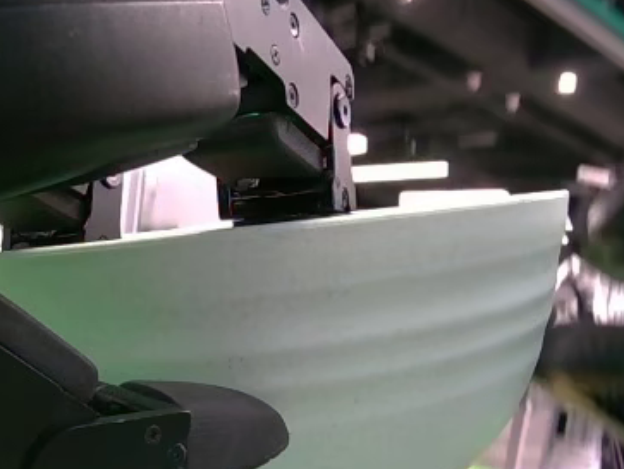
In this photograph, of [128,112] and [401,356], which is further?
[401,356]

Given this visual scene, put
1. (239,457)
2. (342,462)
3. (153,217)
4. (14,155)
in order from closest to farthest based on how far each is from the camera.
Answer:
(14,155) < (239,457) < (342,462) < (153,217)

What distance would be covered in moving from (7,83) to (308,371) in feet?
0.303

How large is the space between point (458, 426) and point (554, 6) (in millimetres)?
4535

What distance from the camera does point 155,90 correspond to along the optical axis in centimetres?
9.5

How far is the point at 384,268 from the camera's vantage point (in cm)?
14.3

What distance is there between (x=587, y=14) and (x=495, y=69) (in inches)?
33.48

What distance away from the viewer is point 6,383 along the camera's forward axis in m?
0.100

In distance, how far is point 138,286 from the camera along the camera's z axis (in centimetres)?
14.1

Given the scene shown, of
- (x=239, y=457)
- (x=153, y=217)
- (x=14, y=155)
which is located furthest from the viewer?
(x=153, y=217)

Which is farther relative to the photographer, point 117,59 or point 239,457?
point 239,457

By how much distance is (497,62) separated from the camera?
501.7 cm

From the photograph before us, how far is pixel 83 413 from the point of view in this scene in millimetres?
110

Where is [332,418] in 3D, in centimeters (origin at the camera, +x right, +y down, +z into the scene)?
(0.5, 4.3, 15.4)

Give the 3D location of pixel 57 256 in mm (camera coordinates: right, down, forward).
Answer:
(-55, 5, 141)

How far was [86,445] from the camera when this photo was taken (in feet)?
0.356

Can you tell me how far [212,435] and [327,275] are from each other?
4.1 centimetres

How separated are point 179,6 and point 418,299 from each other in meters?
0.080

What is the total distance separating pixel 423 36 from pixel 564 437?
332.4 cm

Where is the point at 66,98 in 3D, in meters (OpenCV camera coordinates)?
(-0.030, -0.017, 0.083)

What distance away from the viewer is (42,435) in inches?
4.10

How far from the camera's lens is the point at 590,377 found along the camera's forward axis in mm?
261
